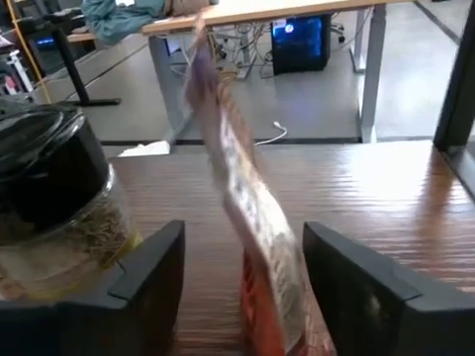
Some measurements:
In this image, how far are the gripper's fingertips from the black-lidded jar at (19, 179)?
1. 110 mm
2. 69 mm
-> 2
